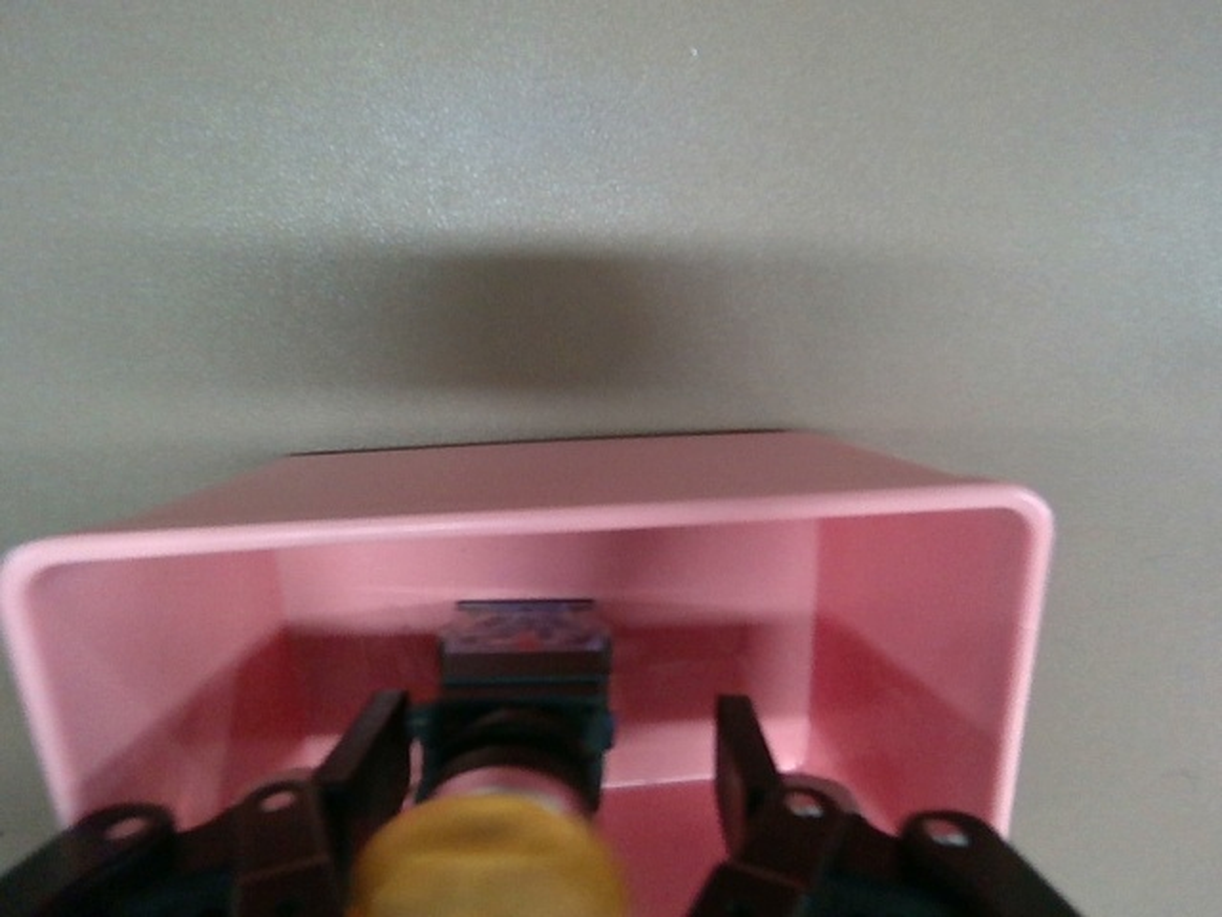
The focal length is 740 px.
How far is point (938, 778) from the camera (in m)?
0.144
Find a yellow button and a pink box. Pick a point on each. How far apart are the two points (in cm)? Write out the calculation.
Yellow button: at (491, 860), depth: about 9.9 cm
Pink box: at (573, 514), depth: about 10.5 cm
Difference across the image: about 4.7 cm
Depth difference = 10.5 - 9.9 = 0.6 cm
Distance = sqrt(difference across the image^2 + depth difference^2) = sqrt(4.7^2 + 0.6^2) = 4.7 cm
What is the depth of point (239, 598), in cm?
15.3
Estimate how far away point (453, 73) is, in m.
0.152
